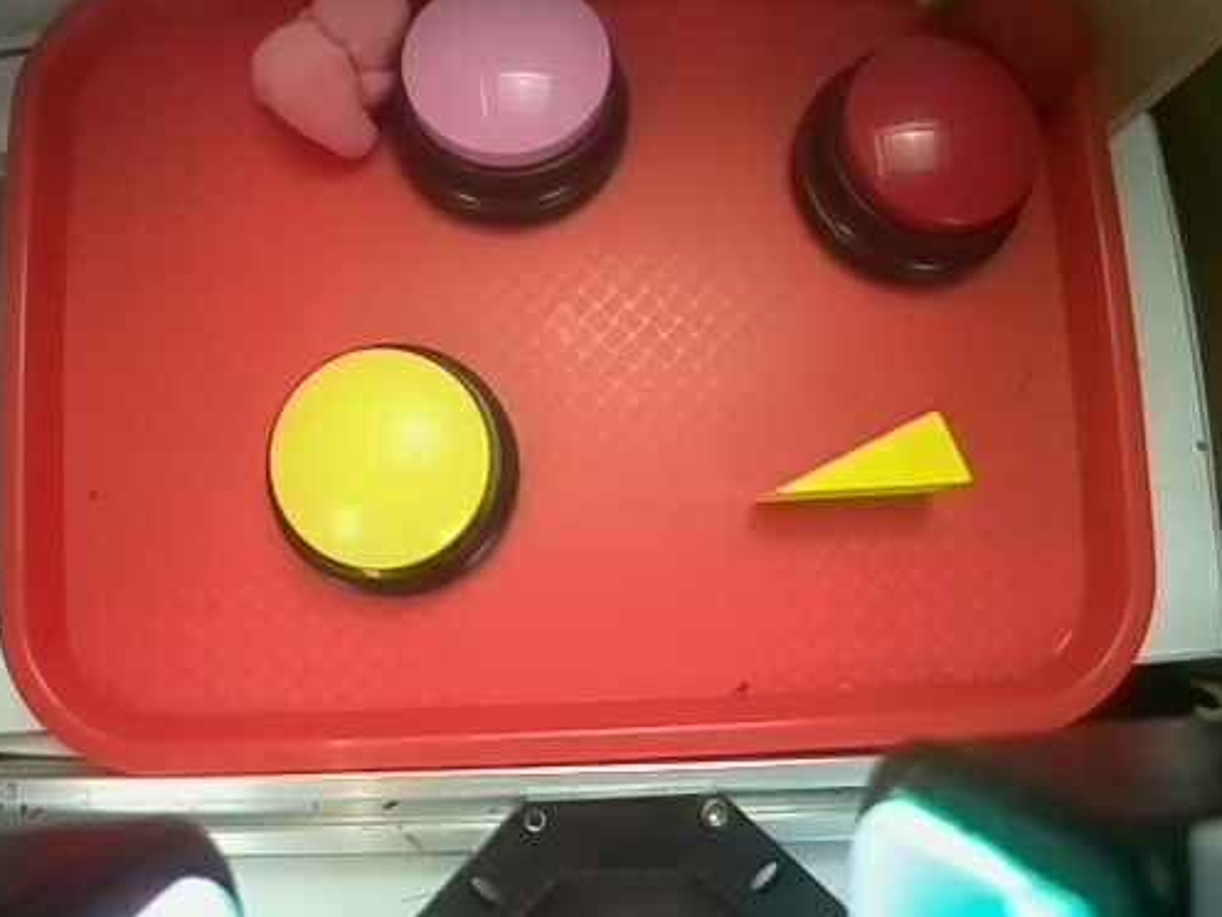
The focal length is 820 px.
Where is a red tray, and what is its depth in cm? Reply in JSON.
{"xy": [622, 642], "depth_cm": 29.1}
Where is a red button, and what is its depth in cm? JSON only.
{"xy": [932, 139], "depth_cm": 26.6}
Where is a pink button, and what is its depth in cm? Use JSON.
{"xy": [506, 80], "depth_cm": 26.8}
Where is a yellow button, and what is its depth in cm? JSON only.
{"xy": [385, 459], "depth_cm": 25.9}
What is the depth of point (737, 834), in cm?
27.4
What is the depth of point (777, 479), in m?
0.29
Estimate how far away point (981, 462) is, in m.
0.30
